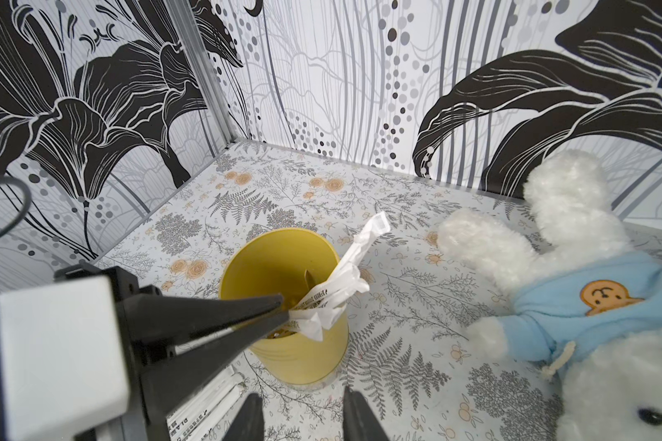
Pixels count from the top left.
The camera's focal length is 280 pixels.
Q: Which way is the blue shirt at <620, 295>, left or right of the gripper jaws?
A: right
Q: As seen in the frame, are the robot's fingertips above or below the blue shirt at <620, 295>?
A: below
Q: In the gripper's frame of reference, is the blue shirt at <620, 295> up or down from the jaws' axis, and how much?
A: down: 2.2 in
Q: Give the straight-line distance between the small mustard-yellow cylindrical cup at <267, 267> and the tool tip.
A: 8.8 in
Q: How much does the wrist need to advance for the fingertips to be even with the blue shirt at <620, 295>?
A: 5.5 in
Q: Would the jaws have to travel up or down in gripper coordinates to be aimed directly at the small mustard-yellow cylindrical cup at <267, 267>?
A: down
